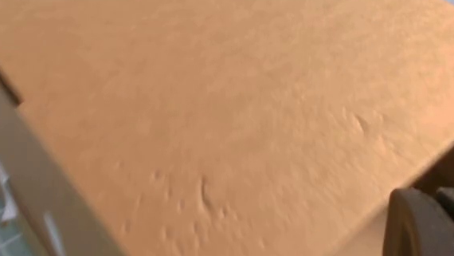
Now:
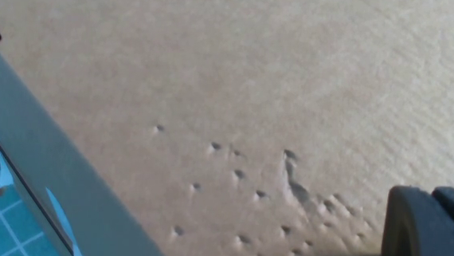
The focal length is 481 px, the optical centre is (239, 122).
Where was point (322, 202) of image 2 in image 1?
[223, 208]
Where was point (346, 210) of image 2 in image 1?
[238, 212]
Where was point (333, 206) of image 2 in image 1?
[230, 210]
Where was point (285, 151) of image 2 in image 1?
[203, 176]
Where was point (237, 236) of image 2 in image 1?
[166, 227]
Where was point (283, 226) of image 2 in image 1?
[196, 221]
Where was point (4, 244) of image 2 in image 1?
out of view
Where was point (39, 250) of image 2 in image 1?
out of view
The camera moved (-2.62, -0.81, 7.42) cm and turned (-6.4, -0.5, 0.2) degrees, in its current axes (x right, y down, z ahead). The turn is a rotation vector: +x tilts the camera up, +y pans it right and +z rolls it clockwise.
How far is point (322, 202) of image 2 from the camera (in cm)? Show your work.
In image 1: (223, 208)
Lens distortion: small
Corrected for the turn = (223, 208) rotated by (6.4, 0.5, -0.2) degrees = (228, 153)
Parallax in x = 228 - 322 = -94 px
Pixels from centre = 228 - 239 = -11 px
Depth = (focal length * move right - pixels from centre * move ahead) / parallax = (481 * (-2.62) - (-11) * 7.42) / (-94) = (-1260.22 - (-81.62)) / (-94) = -1178.6 / (-94) = 12.5 cm
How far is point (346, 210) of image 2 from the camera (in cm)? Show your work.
In image 1: (238, 212)
Lens distortion: small
Corrected for the turn = (238, 212) rotated by (6.4, 0.5, -0.2) degrees = (242, 157)
Parallax in x = 242 - 346 = -104 px
Pixels from centre = 242 - 239 = 3 px
Depth = (focal length * move right - pixels from centre * move ahead) / parallax = (481 * (-2.62) - 3 * 7.42) / (-104) = (-1260.22 - 22.26) / (-104) = -1282.48 / (-104) = 12.3 cm
